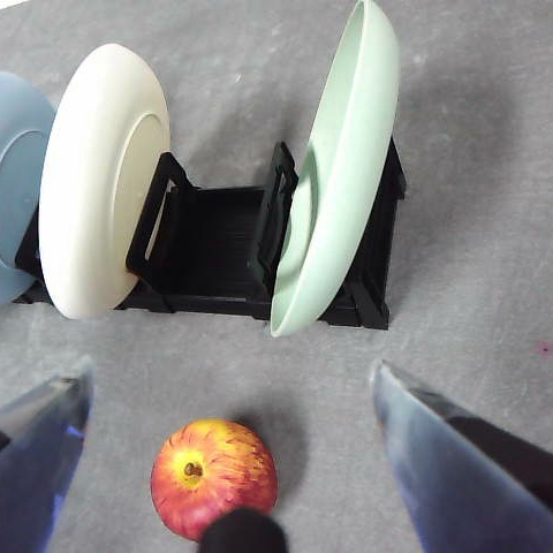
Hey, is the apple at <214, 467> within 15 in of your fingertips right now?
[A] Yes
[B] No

[A] Yes

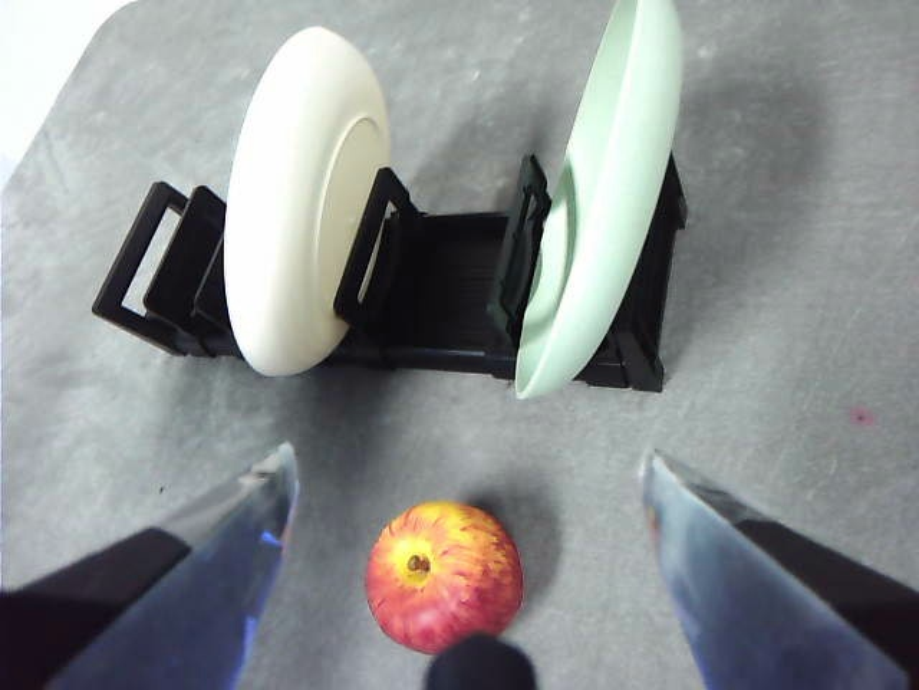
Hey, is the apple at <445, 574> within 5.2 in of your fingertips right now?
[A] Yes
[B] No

[B] No

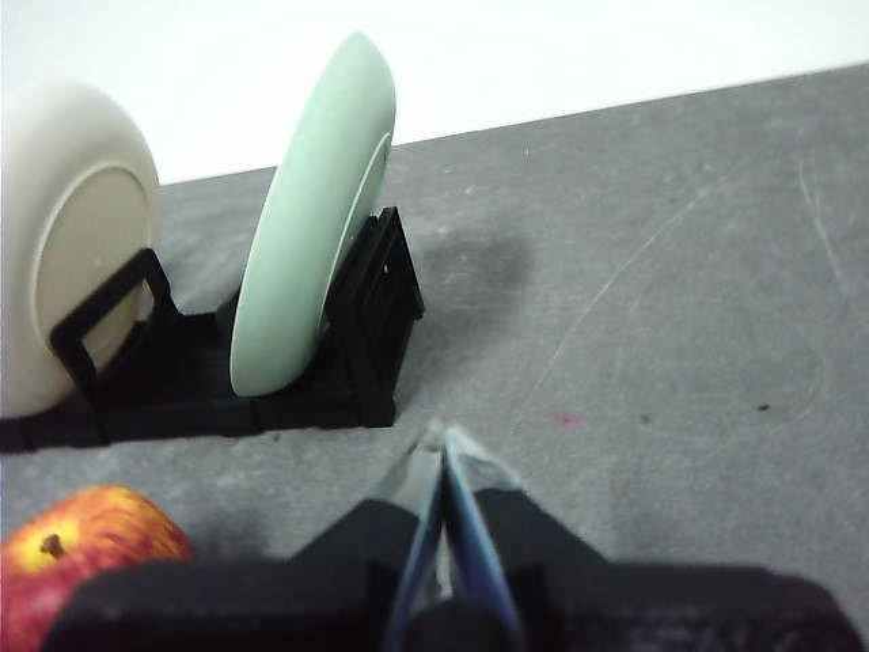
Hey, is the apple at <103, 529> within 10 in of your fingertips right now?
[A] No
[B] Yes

[B] Yes

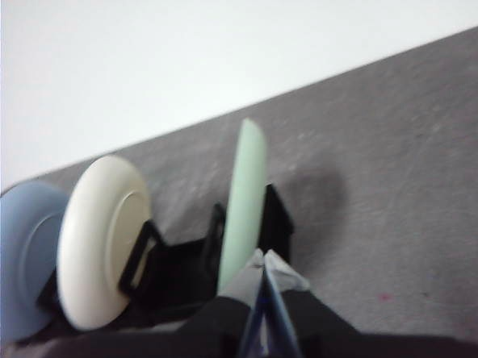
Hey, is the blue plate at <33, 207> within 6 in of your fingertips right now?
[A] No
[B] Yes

[A] No

